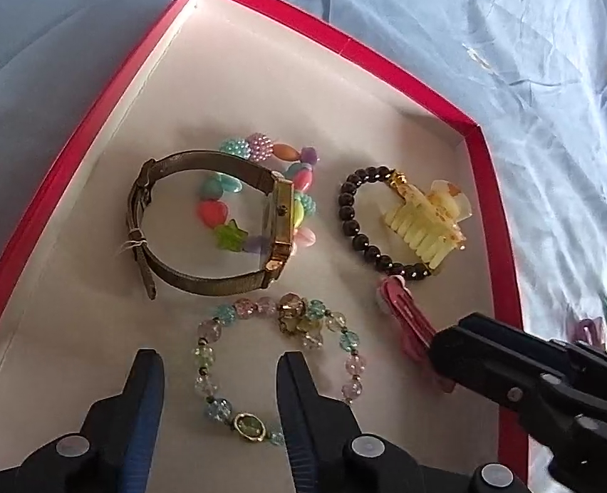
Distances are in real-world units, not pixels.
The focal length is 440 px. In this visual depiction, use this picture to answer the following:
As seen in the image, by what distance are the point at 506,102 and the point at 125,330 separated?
1.320 ft

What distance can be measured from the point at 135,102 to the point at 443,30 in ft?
1.184

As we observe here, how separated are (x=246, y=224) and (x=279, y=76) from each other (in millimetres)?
106

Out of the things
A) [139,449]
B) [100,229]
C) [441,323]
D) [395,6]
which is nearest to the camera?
[139,449]

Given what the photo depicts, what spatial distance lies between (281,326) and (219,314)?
0.024 meters

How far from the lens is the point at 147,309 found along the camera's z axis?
13.4 centimetres

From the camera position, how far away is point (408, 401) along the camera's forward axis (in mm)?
172

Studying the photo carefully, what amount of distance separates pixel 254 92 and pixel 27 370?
6.66 inches

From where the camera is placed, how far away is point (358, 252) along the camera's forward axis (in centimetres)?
19.8

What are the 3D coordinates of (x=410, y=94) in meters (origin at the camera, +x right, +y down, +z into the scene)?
(0.073, -0.098, 0.272)

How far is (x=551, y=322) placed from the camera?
0.260 metres

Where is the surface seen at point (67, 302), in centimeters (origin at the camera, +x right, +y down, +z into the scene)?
(-7.3, 1.8, 12.2)

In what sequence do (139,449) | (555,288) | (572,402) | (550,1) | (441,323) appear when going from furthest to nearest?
(550,1) → (555,288) → (441,323) → (572,402) → (139,449)

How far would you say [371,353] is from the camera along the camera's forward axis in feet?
0.572

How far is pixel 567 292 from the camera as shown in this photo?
0.294 meters

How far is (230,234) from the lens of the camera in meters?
0.165

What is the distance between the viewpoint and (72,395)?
0.359ft

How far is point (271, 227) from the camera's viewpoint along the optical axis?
15.2cm

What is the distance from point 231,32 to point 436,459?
0.799ft

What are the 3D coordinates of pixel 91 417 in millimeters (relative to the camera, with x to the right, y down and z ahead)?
(-44, 37, 80)

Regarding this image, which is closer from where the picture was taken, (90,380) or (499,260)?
(90,380)

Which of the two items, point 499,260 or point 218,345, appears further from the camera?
point 499,260

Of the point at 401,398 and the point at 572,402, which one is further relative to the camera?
the point at 401,398
